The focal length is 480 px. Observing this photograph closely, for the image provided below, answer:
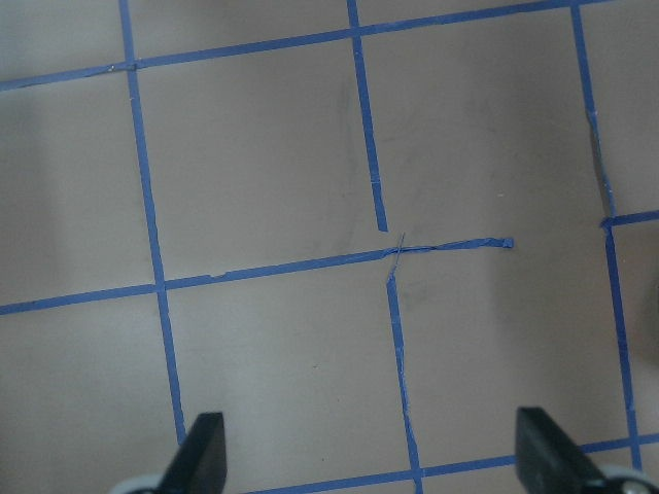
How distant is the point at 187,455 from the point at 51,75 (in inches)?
20.94

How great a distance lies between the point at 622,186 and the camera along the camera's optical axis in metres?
0.515

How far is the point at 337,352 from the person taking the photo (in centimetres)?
51.6

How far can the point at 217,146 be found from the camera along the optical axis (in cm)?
51.5

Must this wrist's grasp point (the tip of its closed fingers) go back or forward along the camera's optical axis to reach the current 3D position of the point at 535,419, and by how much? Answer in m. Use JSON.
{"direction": "back", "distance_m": 0.026}

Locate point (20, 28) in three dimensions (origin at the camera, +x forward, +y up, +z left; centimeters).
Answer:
(51.4, 23.7, 33.7)

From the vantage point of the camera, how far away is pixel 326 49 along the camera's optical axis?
20.25 inches

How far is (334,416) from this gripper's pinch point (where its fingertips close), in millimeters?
377

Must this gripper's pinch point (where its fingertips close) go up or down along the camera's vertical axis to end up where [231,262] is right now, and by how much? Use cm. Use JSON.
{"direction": "up", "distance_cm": 4.1}

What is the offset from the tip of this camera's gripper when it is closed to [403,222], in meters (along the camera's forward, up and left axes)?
(0.355, 0.084, -0.065)

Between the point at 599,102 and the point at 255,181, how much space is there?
0.380m

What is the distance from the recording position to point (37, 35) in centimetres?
51.4

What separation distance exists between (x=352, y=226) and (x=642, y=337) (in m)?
0.335

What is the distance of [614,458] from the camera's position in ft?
1.697

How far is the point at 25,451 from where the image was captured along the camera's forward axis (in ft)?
1.693

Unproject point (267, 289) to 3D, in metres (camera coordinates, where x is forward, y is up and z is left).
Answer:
(0.515, -0.046, 0.069)

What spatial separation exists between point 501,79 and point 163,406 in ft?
1.659

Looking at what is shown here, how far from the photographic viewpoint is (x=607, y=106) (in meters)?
0.514

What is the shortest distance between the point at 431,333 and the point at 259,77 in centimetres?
33.2

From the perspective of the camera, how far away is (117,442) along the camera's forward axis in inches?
20.30

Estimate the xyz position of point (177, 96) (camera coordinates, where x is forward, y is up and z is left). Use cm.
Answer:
(51.5, 16.2, 16.6)

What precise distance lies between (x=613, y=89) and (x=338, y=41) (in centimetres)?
30.1
